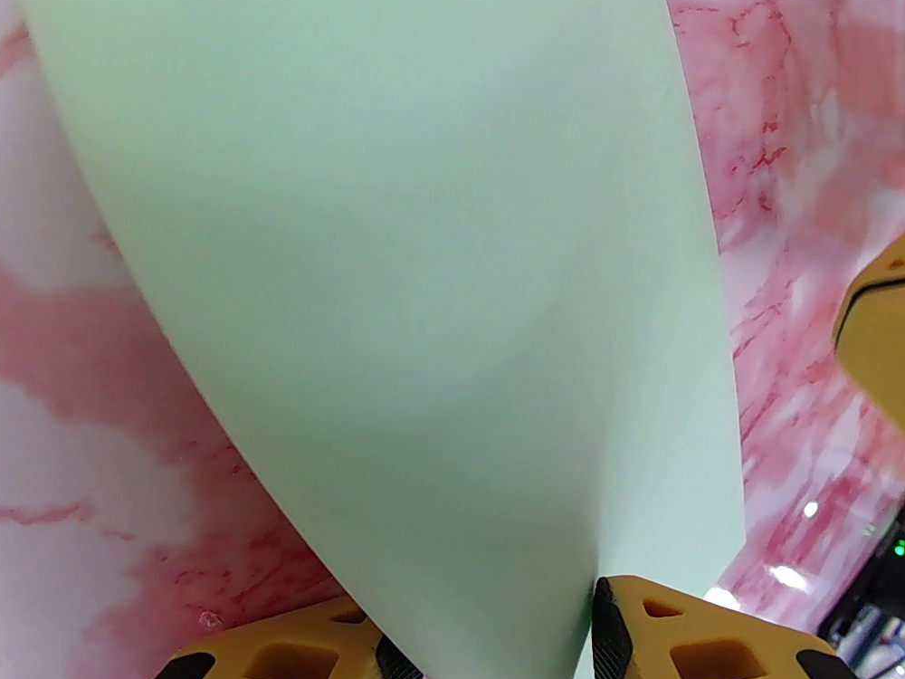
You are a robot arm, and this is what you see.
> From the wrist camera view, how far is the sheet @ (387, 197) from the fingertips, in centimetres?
6.4 centimetres
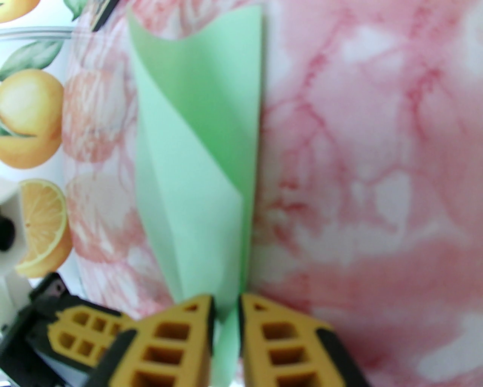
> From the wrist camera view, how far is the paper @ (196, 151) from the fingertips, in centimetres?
6.8 centimetres
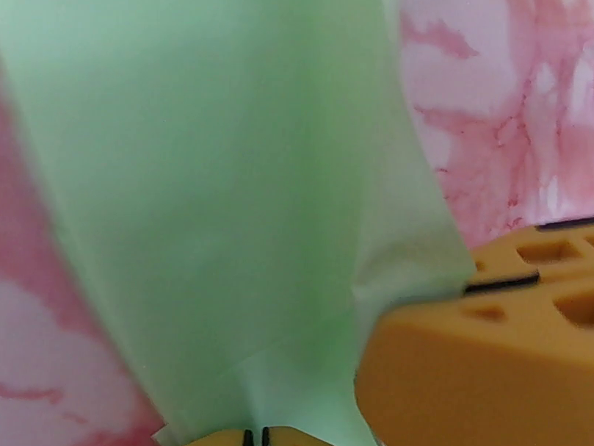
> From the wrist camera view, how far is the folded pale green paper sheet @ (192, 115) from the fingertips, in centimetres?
6.1 centimetres
